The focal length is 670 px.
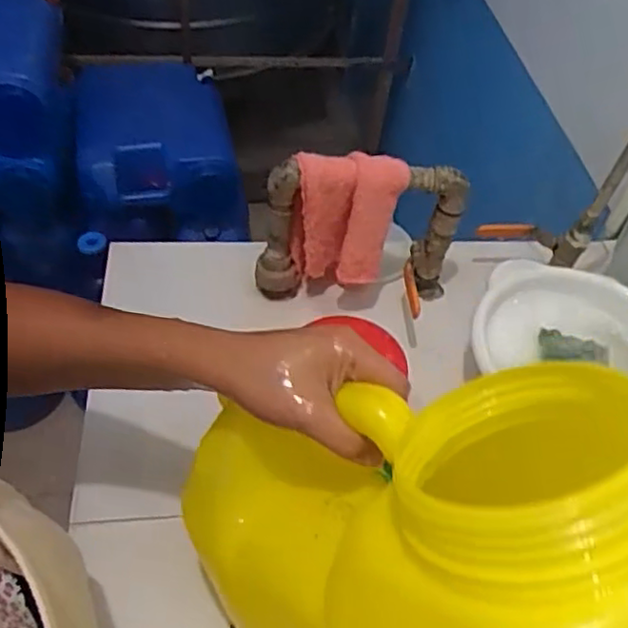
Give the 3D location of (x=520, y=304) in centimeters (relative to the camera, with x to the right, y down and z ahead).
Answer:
(21.1, -0.9, 68.3)

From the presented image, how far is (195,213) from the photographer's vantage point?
132.8 centimetres

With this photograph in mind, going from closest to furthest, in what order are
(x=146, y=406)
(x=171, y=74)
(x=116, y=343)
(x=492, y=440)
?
1. (x=492, y=440)
2. (x=116, y=343)
3. (x=146, y=406)
4. (x=171, y=74)

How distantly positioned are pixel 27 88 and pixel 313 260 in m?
0.77

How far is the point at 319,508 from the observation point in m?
0.40

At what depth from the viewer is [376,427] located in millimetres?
357

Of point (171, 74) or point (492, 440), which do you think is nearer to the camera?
point (492, 440)

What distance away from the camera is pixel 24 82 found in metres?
1.15

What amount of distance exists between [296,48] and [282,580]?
4.860 feet

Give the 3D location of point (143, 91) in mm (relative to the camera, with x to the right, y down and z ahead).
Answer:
(-349, -454, 1369)

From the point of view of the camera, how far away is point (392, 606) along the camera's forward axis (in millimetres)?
293

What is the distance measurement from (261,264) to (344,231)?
0.346 feet

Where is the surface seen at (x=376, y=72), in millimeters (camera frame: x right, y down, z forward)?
(156, -603, 1675)

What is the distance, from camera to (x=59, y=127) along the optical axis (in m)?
1.20

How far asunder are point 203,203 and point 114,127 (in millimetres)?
215

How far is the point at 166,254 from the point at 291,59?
105.6 centimetres

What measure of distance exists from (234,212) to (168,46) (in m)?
0.53

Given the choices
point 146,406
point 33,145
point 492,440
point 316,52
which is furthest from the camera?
point 316,52

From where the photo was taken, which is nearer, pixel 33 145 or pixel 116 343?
pixel 116 343

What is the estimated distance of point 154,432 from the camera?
59.9 centimetres

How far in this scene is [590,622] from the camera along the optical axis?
23.4 cm

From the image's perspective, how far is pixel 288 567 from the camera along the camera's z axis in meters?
0.38

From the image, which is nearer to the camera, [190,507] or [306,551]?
[306,551]
